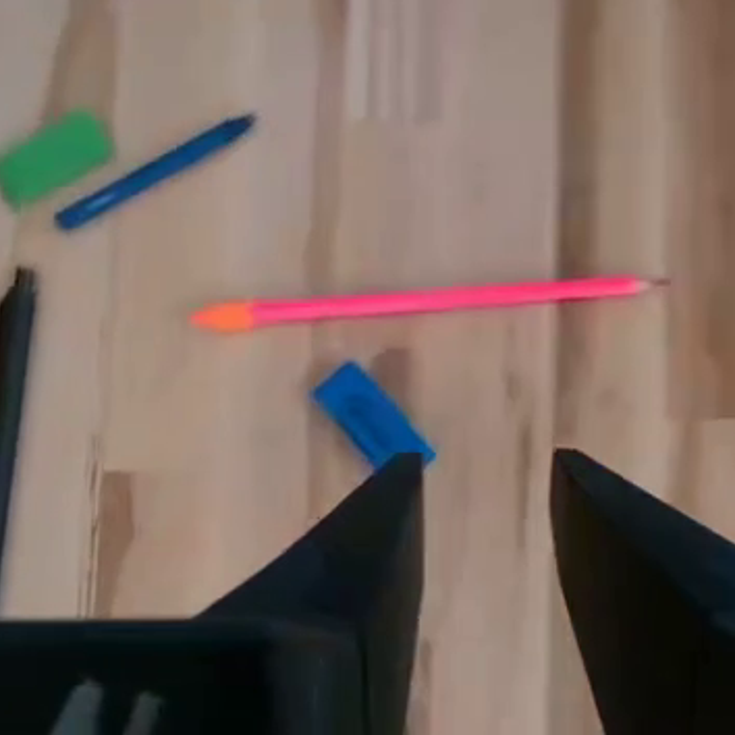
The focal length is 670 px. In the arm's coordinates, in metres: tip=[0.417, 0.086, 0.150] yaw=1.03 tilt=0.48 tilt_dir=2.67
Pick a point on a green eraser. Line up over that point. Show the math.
Green eraser: at (52, 158)
Going straight down, the gripper lands at: (475, 457)
Offset right in the picture ≈ -0.171 m
Offset up in the picture ≈ 0.119 m
Picture right, in the arm's axes = (cos(yaw), sin(yaw)) = (cos(1.03), sin(1.03)) = (0.515, 0.857)
Picture up, in the arm's axes = (-sin(yaw), cos(yaw)) = (-0.857, 0.515)
Move = offset right × picture right + offset up × picture up = -0.171 × (0.515, 0.857) + 0.119 × (-0.857, 0.515) = (-0.190, -0.085) m
New position = tip + move = (0.417, 0.086) + (-0.190, -0.085) = (0.227, 0.001) m
Distance to move = √((-0.190)² + (-0.085)²) = 0.208 m
Already lined up (within 0.02 m)? 0.208 ≥ 0.02, so no
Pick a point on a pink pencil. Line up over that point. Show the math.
Pink pencil: at (420, 302)
Going straight down, the gripper lands at: (475, 457)
Offset right in the picture ≈ -0.021 m
Offset up in the picture ≈ 0.061 m
Picture right, in the arm's axes = (cos(yaw), sin(yaw)) = (cos(1.03), sin(1.03)) = (0.515, 0.857)
Picture up, in the arm's axes = (-sin(yaw), cos(yaw)) = (-0.857, 0.515)
Move = offset right × picture right + offset up × picture up = -0.021 × (0.515, 0.857) + 0.061 × (-0.857, 0.515) = (-0.063, 0.013) m
New position = tip + move = (0.417, 0.086) + (-0.063, 0.013) = (0.354, 0.099) m
Distance to move = √((-0.063)² + 0.013²) = 0.064 m
Already lined up (within 0.02 m)? 0.064 ≥ 0.02, so no
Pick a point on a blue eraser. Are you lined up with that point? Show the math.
Blue eraser: at (374, 412)
Going straight down, the gripper lands at: (475, 457)
Offset right in the picture ≈ -0.039 m
Offset up in the picture ≈ 0.018 m
Picture right, in the arm's axes = (cos(yaw), sin(yaw)) = (cos(1.03), sin(1.03)) = (0.515, 0.857)
Picture up, in the arm's axes = (-sin(yaw), cos(yaw)) = (-0.857, 0.515)
Move = offset right × picture right + offset up × picture up = -0.039 × (0.515, 0.857) + 0.018 × (-0.857, 0.515) = (-0.036, -0.024) m
New position = tip + move = (0.417, 0.086) + (-0.036, -0.024) = (0.381, 0.062) m
Distance to move = √((-0.036)² + (-0.024)²) = 0.043 m
Lined up (within 0.02 m)? 0.043 ≥ 0.02, so no
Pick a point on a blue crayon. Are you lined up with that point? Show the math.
Blue crayon: at (154, 173)
Going straight down, the gripper lands at: (475, 457)
Offset right in the picture ≈ -0.128 m
Offset up in the picture ≈ 0.112 m
Picture right, in the arm's axes = (cos(yaw), sin(yaw)) = (cos(1.03), sin(1.03)) = (0.515, 0.857)
Picture up, in the arm's axes = (-sin(yaw), cos(yaw)) = (-0.857, 0.515)
Move = offset right × picture right + offset up × picture up = -0.128 × (0.515, 0.857) + 0.112 × (-0.857, 0.515) = (-0.162, -0.052) m
New position = tip + move = (0.417, 0.086) + (-0.162, -0.052) = (0.255, 0.034) m
Distance to move = √((-0.162)² + (-0.052)²) = 0.170 m
Lined up (within 0.02 m)? 0.170 ≥ 0.02, so no
